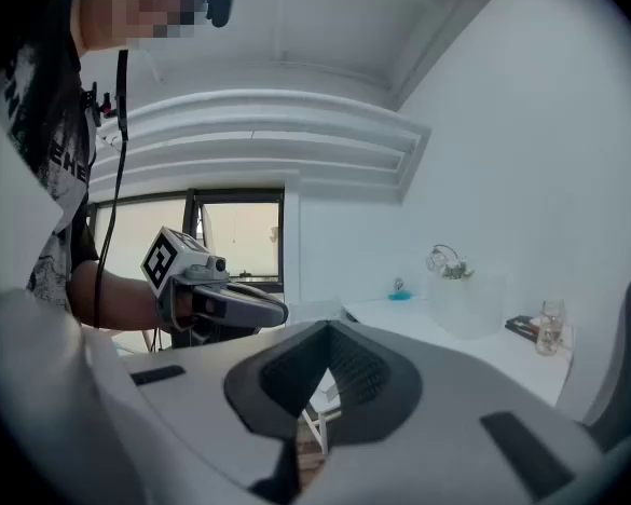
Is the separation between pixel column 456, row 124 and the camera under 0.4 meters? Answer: No
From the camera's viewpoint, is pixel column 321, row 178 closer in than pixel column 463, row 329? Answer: No
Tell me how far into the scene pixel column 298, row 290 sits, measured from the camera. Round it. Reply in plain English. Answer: Judging by eye, pixel column 298, row 290 is 1.1 meters from the camera.
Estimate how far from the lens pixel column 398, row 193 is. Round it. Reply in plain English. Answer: Pixel column 398, row 193 lies at roughly 1.4 meters from the camera.
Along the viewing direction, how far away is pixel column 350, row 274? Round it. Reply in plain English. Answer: Along the camera's viewing axis, pixel column 350, row 274 is 1.2 meters out.
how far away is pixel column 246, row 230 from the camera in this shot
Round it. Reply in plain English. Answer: The distance from the camera to pixel column 246, row 230 is 1.4 meters.
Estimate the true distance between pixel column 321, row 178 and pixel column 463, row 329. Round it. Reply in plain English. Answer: The Euclidean distance from pixel column 321, row 178 to pixel column 463, row 329 measures 1.3 meters.
